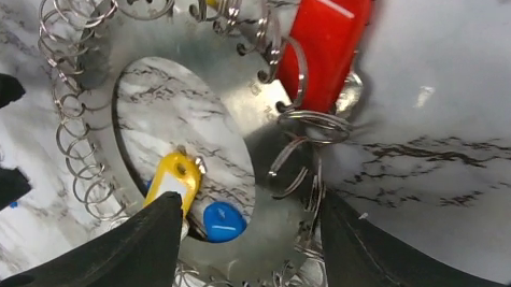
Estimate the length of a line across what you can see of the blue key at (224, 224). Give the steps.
Actual size ≈ 1.8 cm
Opposite edges: (224, 202), (224, 241)
Size in pixels = 241 - 202 = 39 px
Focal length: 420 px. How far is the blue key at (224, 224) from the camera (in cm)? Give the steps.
Distance = focal length * actual size / size in pixels = 420 * 1.8 / 39 = 19.4 cm
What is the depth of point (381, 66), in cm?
12.0
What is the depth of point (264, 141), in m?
0.144
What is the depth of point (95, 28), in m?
0.175
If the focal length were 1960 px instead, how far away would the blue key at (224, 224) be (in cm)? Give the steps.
Distance = focal length * actual size / size in pixels = 1960 * 1.8 / 39 = 90.5 cm
